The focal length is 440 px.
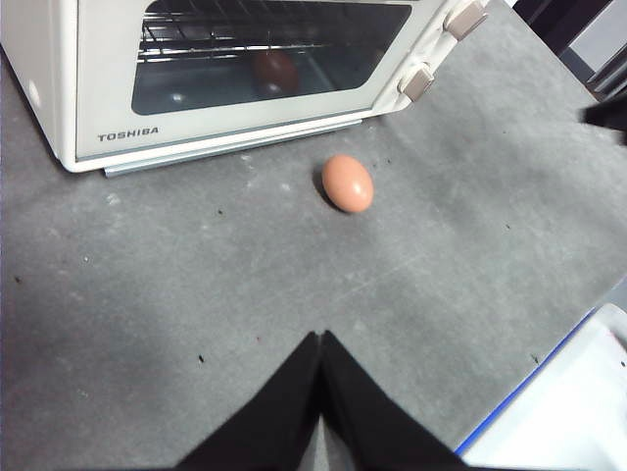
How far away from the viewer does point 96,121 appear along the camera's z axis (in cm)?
27.5

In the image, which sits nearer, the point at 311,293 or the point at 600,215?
the point at 311,293

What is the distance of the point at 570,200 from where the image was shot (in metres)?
0.626

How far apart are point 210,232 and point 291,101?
5.19 inches

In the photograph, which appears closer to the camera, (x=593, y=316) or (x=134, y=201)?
(x=134, y=201)

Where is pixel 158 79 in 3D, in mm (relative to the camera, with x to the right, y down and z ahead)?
(-100, -96, 274)

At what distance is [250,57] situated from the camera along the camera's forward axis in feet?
1.006

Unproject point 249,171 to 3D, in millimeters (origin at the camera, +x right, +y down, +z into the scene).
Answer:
(-65, -59, 404)

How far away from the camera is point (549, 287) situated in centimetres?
50.3

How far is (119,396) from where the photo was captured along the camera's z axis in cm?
26.9

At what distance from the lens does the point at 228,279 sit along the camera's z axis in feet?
1.115

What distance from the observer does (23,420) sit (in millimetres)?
243

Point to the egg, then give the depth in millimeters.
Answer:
(348, 183), 409 millimeters

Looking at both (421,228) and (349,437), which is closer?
(349,437)

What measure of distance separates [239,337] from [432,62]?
0.330 m

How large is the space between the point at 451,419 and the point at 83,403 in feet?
0.878

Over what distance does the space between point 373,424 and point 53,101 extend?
0.889ft

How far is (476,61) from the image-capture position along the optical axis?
2.379 feet
